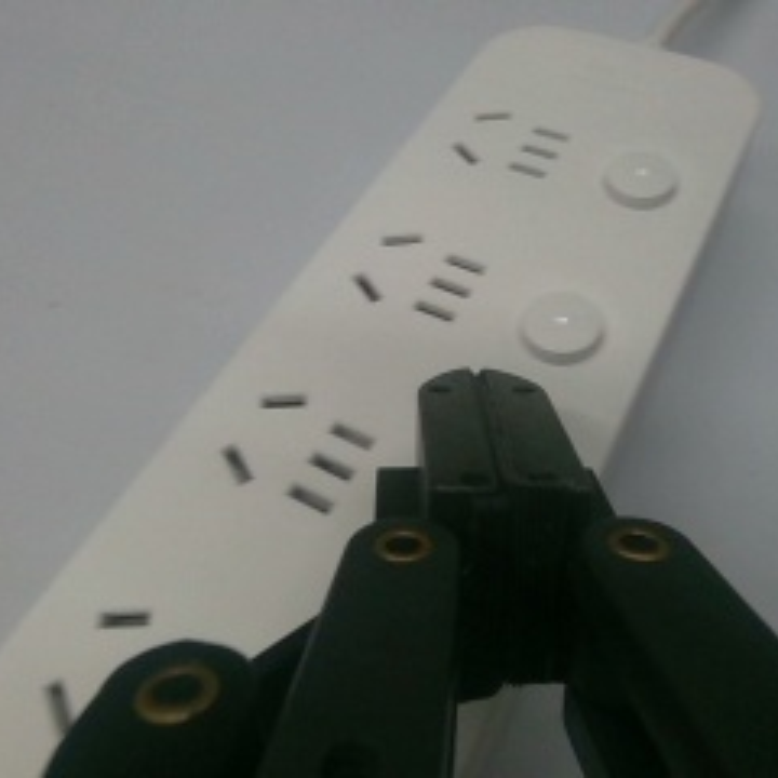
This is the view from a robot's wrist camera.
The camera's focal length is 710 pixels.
| the round button at pixel x=562, y=319 measured width | 14 millimetres |
| range to the power strip | 136 millimetres |
| the round button at pixel x=562, y=319 depth estimate | 125 millimetres |
